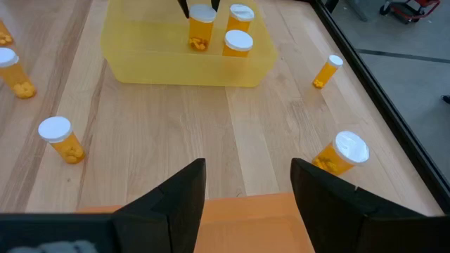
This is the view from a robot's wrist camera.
> What translation, in cm, carries the fingertip point onto the small amber medicine bottle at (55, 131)? Express it along the camera axes: x forward, y right, z down.
10.6, -17.4, -1.5
